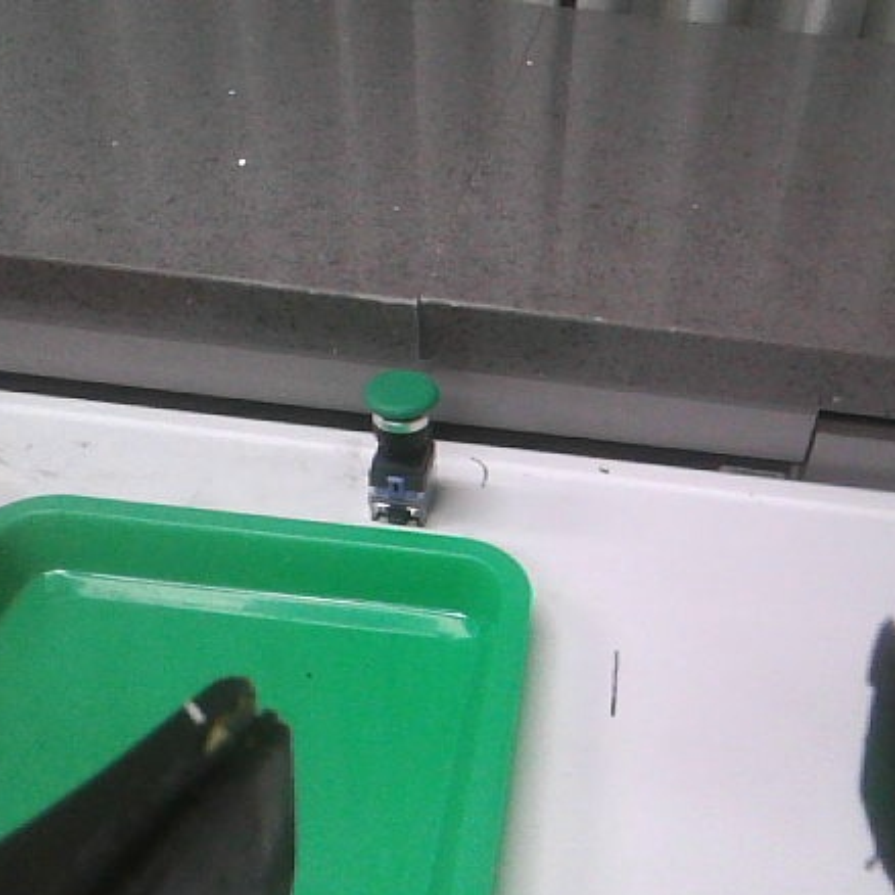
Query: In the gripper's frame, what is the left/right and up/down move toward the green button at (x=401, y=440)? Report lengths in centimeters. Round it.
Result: It's 8 centimeters left and 9 centimeters down.
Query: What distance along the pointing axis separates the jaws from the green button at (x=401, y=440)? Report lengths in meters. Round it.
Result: Roughly 0.38 meters.
